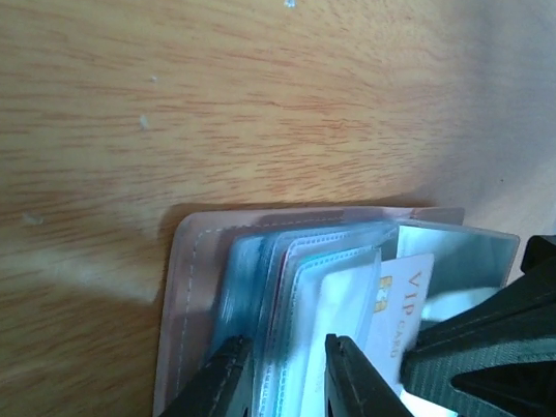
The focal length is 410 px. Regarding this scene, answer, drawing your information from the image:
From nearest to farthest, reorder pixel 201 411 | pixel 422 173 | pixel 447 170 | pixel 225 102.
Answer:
pixel 201 411 → pixel 225 102 → pixel 422 173 → pixel 447 170

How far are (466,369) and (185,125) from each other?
0.120 metres

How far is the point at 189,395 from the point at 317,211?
64mm

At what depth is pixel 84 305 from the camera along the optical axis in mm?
70

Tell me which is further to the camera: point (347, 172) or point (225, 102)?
point (347, 172)

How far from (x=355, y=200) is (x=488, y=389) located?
0.087 m

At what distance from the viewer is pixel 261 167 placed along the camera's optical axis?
0.095 meters

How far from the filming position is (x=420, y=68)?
5.62 inches

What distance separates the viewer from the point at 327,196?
11.8 cm

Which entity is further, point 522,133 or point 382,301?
point 522,133

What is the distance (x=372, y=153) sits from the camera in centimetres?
13.1

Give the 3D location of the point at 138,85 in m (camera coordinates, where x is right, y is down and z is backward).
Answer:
(-0.023, -0.021, -0.069)

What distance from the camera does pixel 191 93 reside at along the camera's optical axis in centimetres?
7.6

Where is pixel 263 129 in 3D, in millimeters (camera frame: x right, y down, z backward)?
(-3, -18, -93)

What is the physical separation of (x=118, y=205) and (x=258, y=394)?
0.185 feet

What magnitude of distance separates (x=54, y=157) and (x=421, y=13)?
0.124 m

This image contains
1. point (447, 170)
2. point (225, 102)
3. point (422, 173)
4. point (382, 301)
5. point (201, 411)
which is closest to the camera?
point (201, 411)

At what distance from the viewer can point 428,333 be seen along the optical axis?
144mm

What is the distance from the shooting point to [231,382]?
0.073 meters

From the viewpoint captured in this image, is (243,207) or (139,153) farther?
(243,207)

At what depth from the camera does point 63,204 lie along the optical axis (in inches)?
2.52

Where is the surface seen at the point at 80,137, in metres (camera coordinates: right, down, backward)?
(-0.031, -0.011, -0.064)

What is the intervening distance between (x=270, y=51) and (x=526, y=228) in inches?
15.43
